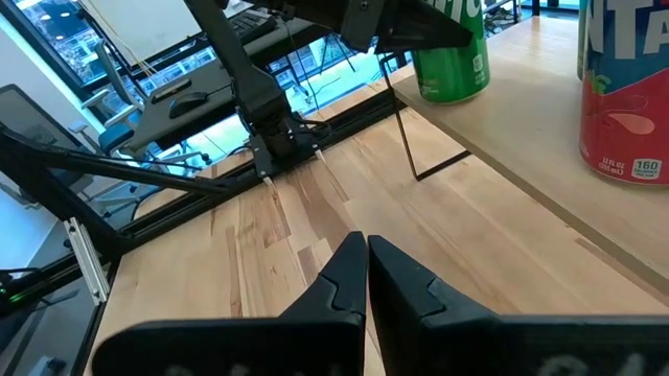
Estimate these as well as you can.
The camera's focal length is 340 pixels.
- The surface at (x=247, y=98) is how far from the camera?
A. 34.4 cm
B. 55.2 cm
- B. 55.2 cm
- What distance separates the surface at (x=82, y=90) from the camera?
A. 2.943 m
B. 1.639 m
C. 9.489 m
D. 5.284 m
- A. 2.943 m
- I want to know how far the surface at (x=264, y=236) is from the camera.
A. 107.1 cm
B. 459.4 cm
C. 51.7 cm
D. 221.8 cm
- C. 51.7 cm
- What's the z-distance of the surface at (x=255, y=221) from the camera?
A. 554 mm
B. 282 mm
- A. 554 mm
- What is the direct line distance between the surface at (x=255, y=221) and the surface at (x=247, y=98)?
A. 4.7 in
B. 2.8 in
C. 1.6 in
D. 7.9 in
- D. 7.9 in
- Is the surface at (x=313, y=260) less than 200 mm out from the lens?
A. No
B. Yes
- A. No
